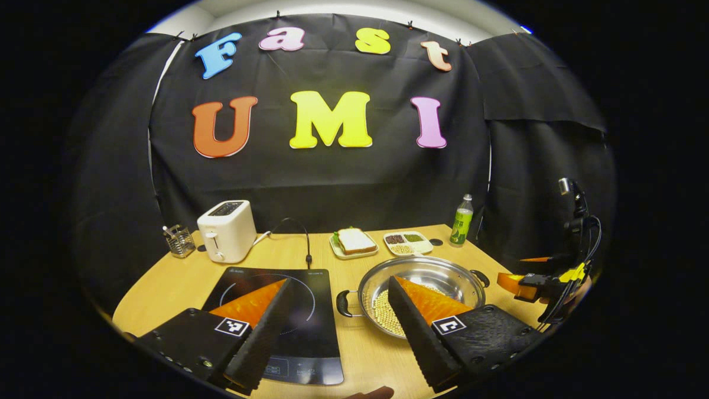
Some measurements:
The black induction cooktop at 316,315 is at a depth of 27.6 cm.
The camera sees the steel pot at 440,271 at a depth of 37.0 cm.
As far as I can tell, the green bottle at 462,221 is 51.9 cm from the camera.
As far as I can tell, the white toaster at 226,230 is 40.9 cm from the camera.
The depth of point 348,130 minus the depth of point 364,236 comes out to 12.9 cm.
The estimated depth of the sandwich plate at 342,256 from the camera is 51.2 cm.
